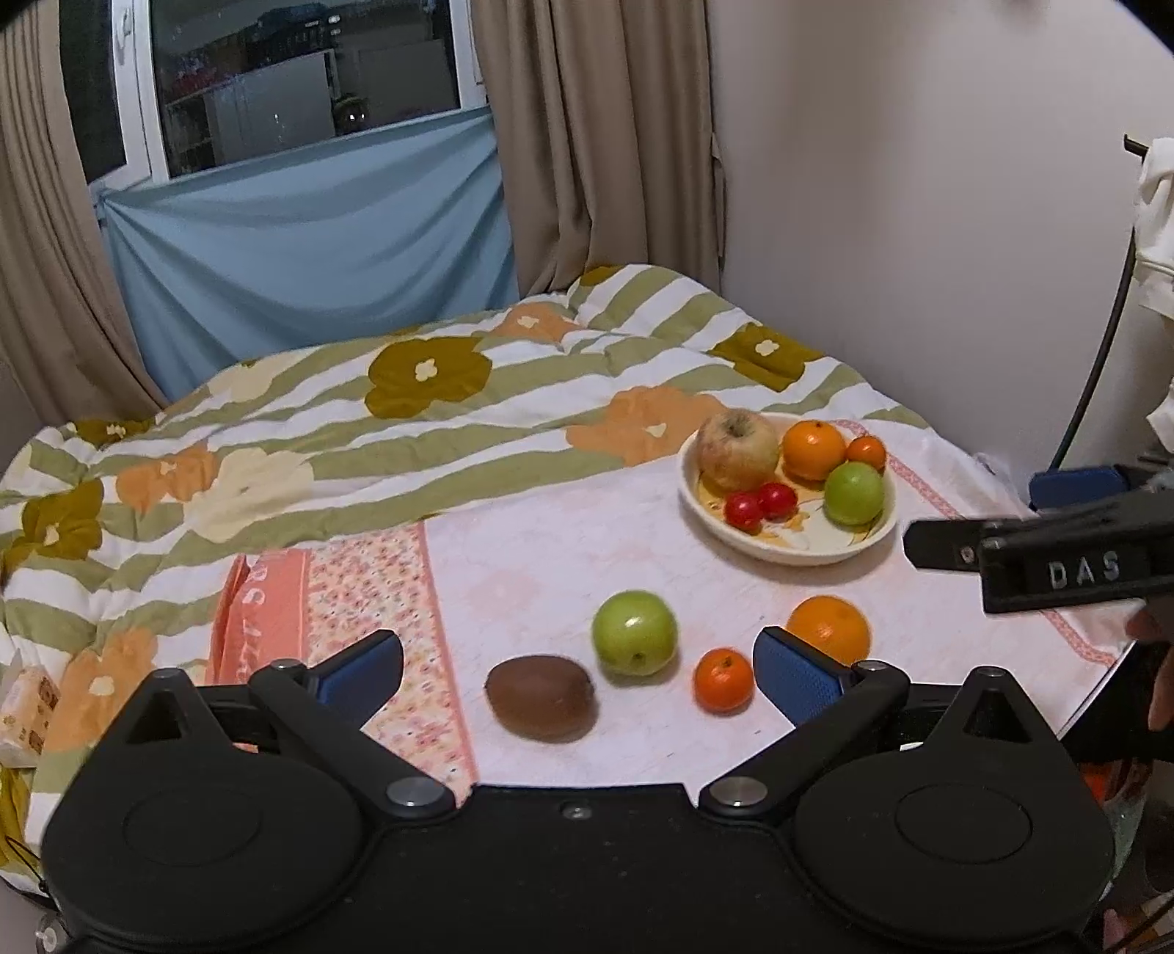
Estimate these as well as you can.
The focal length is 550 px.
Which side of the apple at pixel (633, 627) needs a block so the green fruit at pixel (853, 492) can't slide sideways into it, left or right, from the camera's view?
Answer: Right
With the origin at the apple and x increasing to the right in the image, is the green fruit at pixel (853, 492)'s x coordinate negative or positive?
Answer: Positive
